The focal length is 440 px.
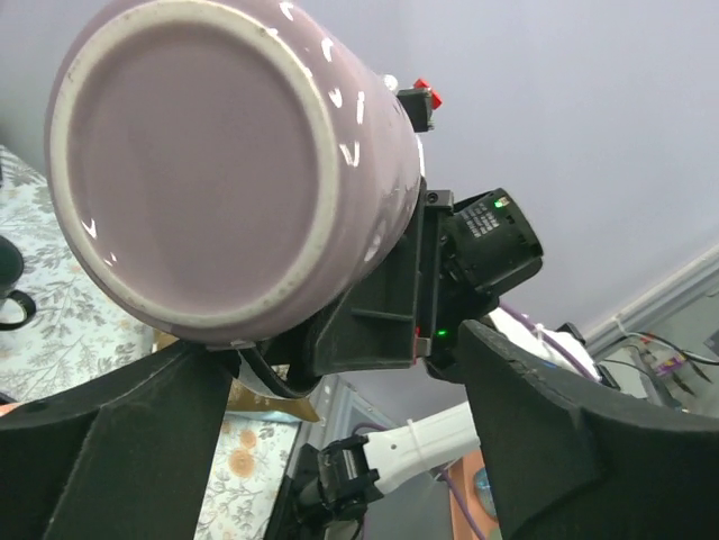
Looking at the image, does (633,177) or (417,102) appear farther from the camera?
(633,177)

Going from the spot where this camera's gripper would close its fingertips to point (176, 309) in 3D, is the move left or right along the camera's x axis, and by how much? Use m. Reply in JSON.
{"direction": "left", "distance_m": 0.039}

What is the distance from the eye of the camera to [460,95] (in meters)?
0.61

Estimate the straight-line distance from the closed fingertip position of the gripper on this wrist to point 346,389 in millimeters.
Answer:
752

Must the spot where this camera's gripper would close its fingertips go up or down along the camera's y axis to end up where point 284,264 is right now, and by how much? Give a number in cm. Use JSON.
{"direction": "up", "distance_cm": 2.0}

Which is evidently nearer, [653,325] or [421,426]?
[421,426]

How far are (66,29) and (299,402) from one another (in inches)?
25.93

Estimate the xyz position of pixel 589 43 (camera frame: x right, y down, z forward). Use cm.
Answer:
(31.0, -29.9, 56.6)

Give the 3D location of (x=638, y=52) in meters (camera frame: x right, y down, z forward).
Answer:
(0.373, -0.287, 0.564)

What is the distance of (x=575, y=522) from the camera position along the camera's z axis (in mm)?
73

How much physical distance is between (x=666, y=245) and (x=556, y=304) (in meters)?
0.18

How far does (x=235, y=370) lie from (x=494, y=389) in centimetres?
7.8

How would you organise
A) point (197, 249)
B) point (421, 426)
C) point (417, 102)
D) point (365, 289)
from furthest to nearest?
point (421, 426) > point (417, 102) > point (365, 289) > point (197, 249)

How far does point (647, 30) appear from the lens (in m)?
0.55

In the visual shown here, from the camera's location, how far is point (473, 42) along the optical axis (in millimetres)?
579

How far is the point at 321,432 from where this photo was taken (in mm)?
745

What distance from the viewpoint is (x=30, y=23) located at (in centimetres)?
64.5

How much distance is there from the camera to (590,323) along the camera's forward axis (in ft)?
2.44

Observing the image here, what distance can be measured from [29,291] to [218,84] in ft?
2.00

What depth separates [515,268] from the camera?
0.977ft

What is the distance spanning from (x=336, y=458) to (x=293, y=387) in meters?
0.45

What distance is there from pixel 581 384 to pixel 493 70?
1.972 feet

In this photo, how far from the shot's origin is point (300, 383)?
0.515 feet

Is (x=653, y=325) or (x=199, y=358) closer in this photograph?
(x=199, y=358)

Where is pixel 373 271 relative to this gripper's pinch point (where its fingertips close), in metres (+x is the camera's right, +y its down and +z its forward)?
(0.012, -0.019, 0.054)

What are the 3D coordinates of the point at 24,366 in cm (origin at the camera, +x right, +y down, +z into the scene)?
(-37.2, 10.5, 49.6)

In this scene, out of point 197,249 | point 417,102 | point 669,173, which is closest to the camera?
point 197,249
